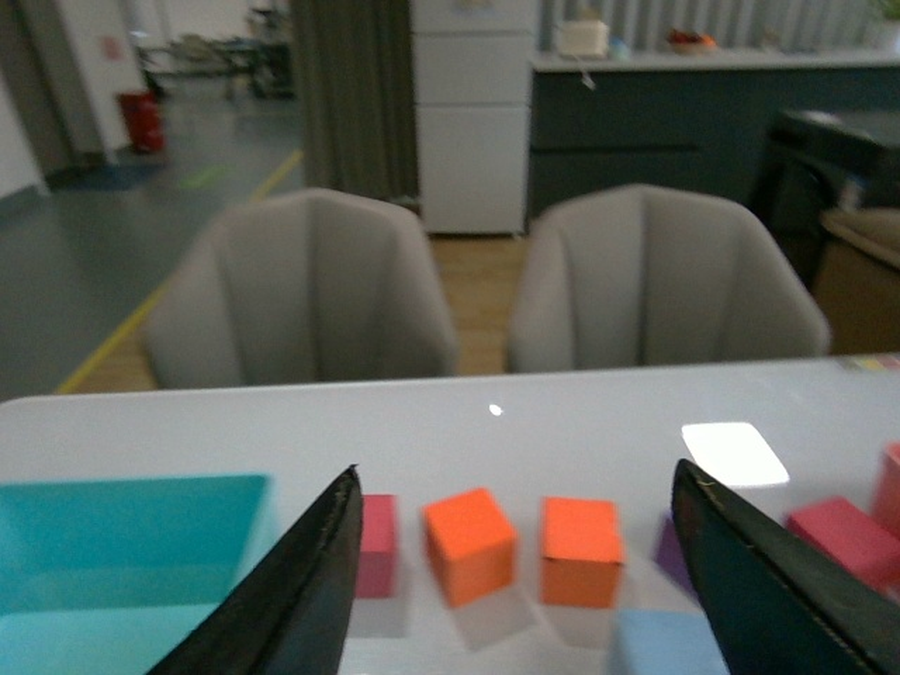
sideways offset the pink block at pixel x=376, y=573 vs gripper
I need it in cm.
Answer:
left 6.6
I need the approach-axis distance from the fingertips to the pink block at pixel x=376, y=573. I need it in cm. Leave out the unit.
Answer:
21.4
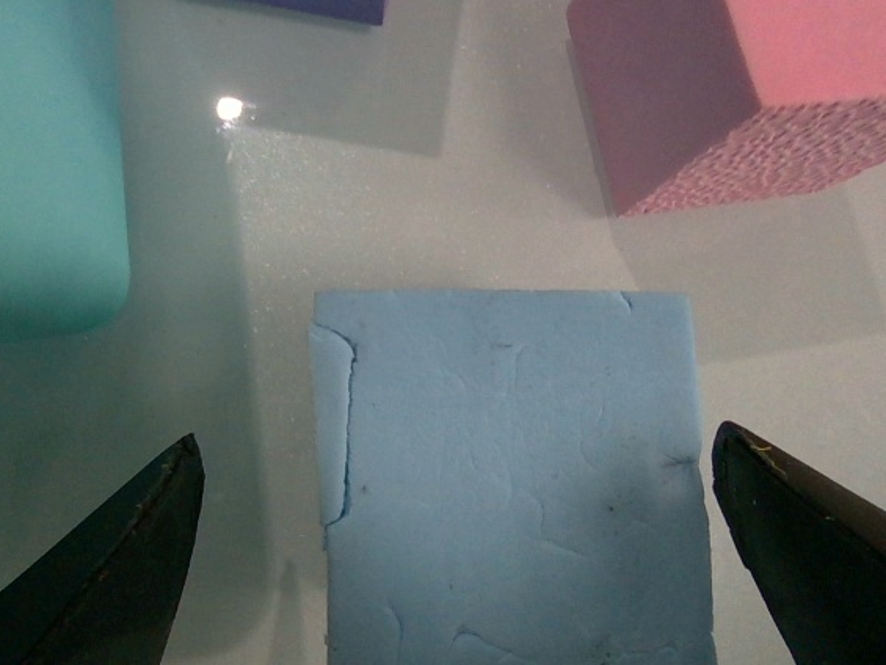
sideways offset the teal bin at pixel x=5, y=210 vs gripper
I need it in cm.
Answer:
left 6.1
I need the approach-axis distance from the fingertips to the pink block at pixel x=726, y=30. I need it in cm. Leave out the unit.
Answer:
4.2
